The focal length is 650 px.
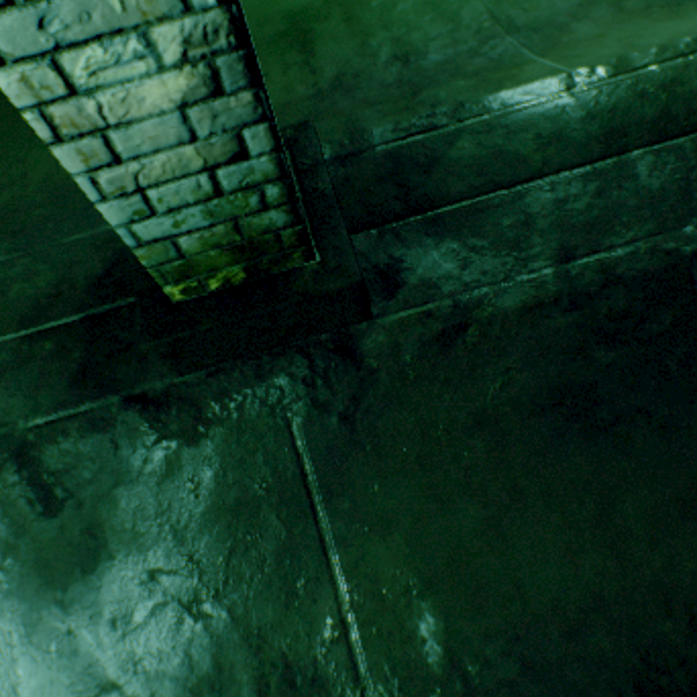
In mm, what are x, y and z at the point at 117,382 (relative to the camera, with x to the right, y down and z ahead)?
(-694, 93, 1969)

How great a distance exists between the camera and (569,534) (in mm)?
1910

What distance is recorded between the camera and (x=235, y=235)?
1.59 meters

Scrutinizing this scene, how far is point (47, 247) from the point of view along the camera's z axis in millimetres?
2215

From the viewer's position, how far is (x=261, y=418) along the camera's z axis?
6.29 ft

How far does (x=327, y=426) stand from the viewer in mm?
1923

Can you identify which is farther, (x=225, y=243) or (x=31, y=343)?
(x=31, y=343)

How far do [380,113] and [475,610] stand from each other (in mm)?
1704

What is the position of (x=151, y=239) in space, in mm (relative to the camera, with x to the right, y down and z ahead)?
(-464, -262, 1519)

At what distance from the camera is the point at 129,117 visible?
1.18 metres

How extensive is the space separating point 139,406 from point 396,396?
2.46 feet

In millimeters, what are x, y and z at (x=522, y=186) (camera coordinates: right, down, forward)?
(562, -529, 2069)

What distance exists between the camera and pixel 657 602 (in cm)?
185

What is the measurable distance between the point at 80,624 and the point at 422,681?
0.98 m

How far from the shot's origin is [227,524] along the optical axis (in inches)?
76.3

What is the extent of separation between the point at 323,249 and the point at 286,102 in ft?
4.03

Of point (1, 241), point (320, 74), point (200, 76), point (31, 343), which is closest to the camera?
point (200, 76)

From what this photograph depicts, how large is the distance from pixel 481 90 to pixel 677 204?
2.61 ft

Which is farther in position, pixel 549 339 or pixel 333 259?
pixel 549 339

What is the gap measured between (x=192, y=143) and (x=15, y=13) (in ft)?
1.30

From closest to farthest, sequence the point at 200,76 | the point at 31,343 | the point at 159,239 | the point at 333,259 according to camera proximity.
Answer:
the point at 200,76 → the point at 159,239 → the point at 333,259 → the point at 31,343

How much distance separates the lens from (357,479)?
194cm

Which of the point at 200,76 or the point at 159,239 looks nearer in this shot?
the point at 200,76
